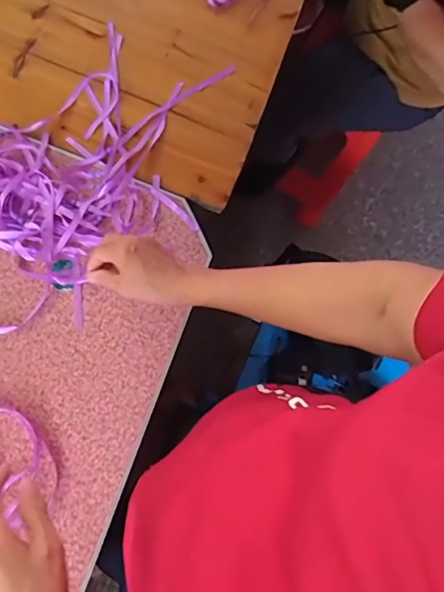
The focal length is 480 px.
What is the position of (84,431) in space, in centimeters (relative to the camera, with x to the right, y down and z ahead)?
(-18.0, 17.1, 59.4)

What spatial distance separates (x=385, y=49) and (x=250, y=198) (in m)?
0.607

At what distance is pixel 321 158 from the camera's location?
51.97 inches

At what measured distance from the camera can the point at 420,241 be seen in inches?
63.66

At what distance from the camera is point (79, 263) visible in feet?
2.100

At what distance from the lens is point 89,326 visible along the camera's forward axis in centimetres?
62.7

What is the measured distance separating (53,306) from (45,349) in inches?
2.36

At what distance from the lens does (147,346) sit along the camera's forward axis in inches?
25.26

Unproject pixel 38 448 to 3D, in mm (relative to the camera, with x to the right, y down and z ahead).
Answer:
(-232, 191, 573)

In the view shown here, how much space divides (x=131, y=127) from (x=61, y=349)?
0.357m

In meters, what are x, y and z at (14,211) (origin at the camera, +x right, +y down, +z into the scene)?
(-0.294, -0.120, 0.624)

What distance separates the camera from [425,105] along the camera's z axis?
105.4 centimetres

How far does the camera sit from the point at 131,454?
1.972ft

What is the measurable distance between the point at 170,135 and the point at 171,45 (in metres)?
0.175

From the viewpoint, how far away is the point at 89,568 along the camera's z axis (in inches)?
21.92

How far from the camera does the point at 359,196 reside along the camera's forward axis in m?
1.608

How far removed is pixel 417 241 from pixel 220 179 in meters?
1.059

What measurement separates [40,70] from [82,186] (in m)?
0.219
